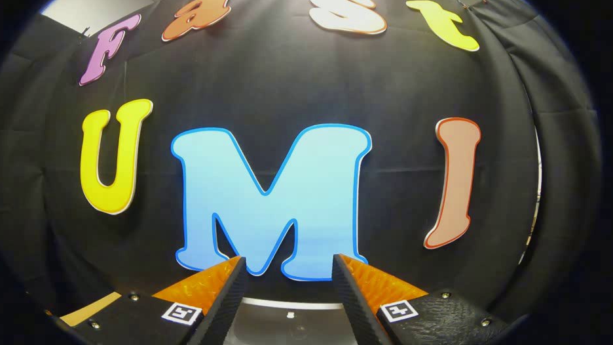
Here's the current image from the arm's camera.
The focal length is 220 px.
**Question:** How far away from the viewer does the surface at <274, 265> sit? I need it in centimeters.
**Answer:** about 31.9 centimeters

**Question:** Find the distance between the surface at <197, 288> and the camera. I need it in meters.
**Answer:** about 0.084 meters

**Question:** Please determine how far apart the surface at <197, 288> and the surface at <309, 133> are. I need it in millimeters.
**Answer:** about 280 millimeters

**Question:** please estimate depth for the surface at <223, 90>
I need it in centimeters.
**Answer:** about 33.2 centimeters

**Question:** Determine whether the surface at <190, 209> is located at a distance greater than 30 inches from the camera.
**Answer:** no

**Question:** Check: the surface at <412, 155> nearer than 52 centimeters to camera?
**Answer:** yes

